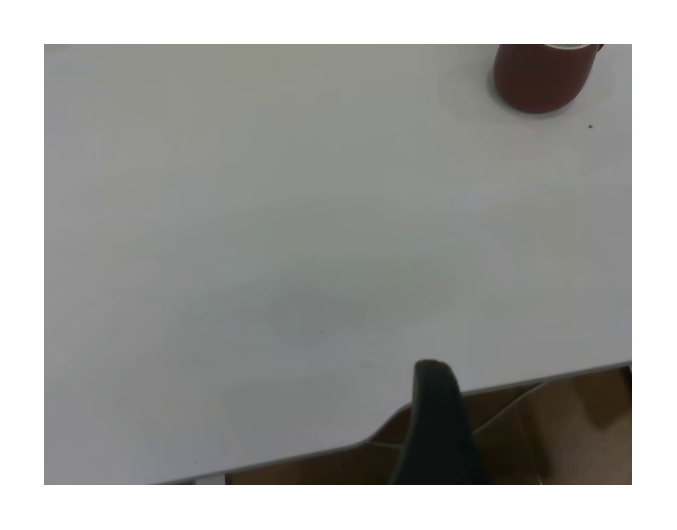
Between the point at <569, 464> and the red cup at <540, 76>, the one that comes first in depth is the red cup at <540, 76>.
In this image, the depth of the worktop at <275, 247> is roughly 51.9 cm.
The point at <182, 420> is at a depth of 45.0 cm.
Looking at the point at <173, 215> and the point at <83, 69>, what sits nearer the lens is the point at <173, 215>.
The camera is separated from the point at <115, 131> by 57.7 cm.
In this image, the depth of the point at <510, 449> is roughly 133.0 cm.
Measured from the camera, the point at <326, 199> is 54.2 cm away.
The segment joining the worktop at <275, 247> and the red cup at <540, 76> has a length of 29.8 cm.
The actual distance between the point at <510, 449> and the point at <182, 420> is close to 106.4 cm.
